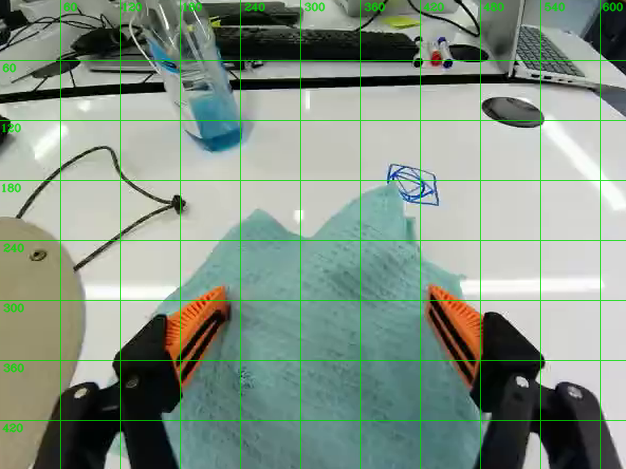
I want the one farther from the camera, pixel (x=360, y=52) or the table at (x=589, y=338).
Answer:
Pixel (x=360, y=52).
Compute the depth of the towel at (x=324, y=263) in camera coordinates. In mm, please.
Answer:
About 180 mm.
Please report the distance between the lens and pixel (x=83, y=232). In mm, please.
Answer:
About 260 mm.
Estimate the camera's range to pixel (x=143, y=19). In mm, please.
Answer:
About 232 mm.
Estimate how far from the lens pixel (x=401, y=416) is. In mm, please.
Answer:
About 147 mm.
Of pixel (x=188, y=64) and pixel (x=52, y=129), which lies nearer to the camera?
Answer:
Pixel (x=188, y=64).
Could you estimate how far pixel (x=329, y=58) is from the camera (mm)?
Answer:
About 481 mm.
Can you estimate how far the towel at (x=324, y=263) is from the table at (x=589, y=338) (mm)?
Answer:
About 213 mm.
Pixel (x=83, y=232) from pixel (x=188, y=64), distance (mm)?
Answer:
About 198 mm.
